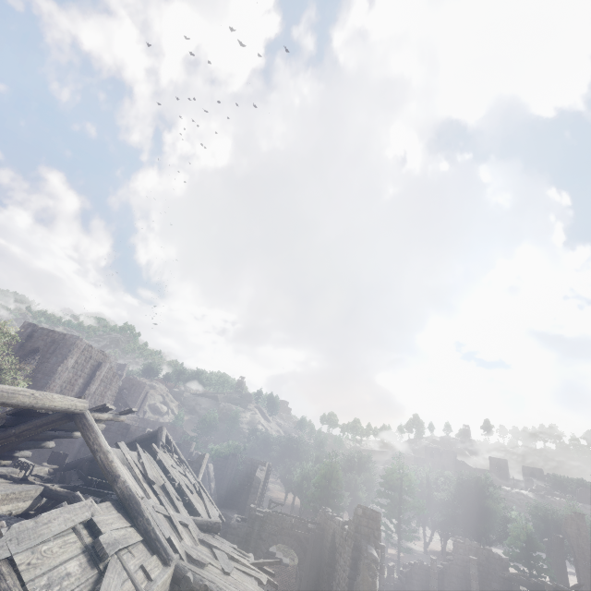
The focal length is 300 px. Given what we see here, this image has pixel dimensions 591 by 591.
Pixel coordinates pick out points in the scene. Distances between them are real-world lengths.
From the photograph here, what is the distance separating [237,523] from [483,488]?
4210 cm

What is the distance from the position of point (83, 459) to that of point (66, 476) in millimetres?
2201

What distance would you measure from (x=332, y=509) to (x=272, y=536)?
1250cm

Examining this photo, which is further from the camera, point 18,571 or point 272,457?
point 272,457

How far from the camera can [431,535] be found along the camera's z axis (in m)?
50.5

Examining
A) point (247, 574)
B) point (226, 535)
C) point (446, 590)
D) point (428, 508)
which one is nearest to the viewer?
point (247, 574)

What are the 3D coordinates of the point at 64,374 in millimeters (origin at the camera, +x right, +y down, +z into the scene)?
(-21356, 7289, 27281)

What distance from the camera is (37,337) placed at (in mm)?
28156

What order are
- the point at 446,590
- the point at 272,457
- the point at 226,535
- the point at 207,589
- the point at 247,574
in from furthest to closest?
1. the point at 272,457
2. the point at 446,590
3. the point at 226,535
4. the point at 247,574
5. the point at 207,589

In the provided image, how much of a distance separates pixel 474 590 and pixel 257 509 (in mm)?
18615

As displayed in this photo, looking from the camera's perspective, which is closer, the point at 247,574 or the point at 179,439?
the point at 247,574

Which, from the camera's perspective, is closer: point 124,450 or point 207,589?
point 207,589

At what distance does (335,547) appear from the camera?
1916cm

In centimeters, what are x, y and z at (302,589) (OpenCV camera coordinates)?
(45, 1908, 1917)

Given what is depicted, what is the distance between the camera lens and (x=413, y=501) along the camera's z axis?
116 ft

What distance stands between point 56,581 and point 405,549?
134ft

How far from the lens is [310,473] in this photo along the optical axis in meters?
52.5

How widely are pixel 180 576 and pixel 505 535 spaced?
57174mm

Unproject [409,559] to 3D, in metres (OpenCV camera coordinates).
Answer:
(16.92, 39.12, 43.84)

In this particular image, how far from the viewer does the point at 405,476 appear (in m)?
36.8

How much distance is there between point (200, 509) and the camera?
13.4 m

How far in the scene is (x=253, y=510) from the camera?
2208cm

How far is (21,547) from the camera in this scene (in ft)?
15.3
